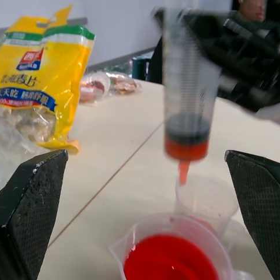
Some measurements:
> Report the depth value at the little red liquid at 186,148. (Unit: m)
0.20
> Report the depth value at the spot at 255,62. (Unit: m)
0.16
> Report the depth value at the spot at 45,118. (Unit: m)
0.44
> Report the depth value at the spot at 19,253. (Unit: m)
0.06
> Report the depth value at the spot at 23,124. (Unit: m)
0.43
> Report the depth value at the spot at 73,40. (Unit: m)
0.47
